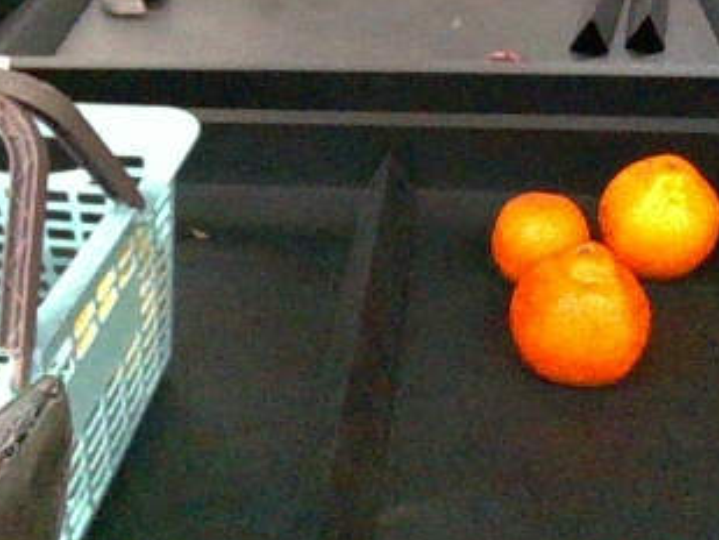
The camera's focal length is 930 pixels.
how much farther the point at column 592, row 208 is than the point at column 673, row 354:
18 cm.
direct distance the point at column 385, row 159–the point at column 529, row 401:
28 cm.
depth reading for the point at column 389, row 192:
78 cm.
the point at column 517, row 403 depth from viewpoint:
65 cm.
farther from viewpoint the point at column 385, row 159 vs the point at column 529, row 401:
The point at column 385, row 159.
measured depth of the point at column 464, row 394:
66 cm.
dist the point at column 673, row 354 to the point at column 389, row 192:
26 cm.
